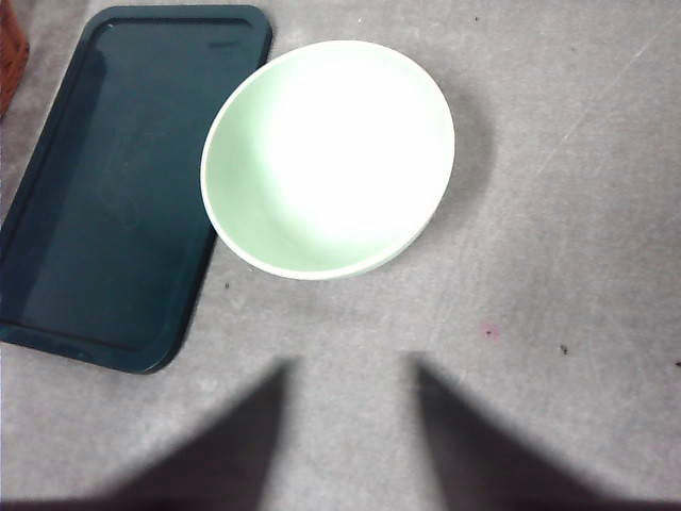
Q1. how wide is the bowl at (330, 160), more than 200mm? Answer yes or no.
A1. no

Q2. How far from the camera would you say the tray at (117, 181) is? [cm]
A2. 33.7cm or so.

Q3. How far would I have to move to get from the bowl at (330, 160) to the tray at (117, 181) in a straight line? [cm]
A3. Approximately 15.1cm.

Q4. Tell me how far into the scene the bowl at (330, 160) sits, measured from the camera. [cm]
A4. Around 31.5cm.

